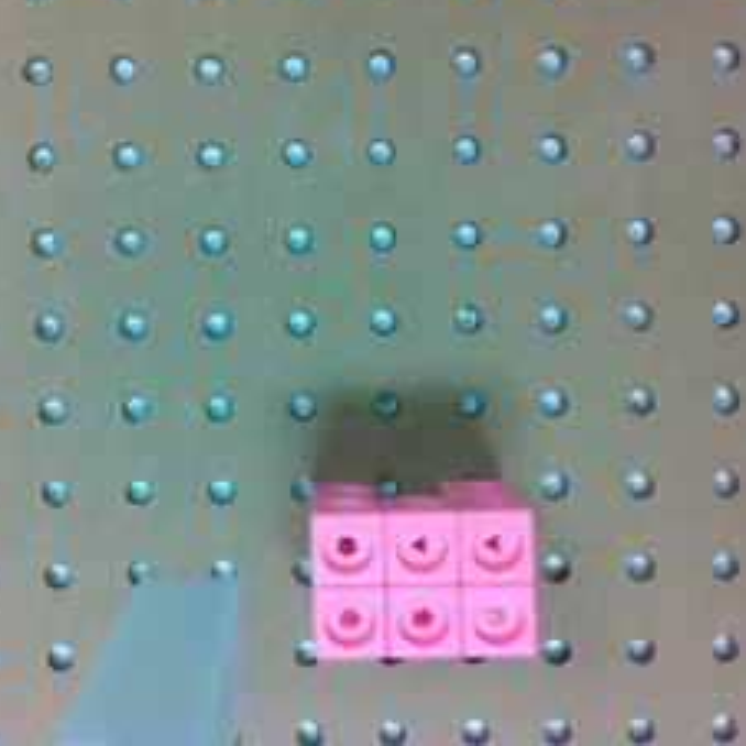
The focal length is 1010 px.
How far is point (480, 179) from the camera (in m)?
0.300
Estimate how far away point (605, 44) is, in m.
0.298
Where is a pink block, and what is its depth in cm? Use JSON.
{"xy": [348, 612], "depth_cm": 27.3}
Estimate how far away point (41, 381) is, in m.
0.305
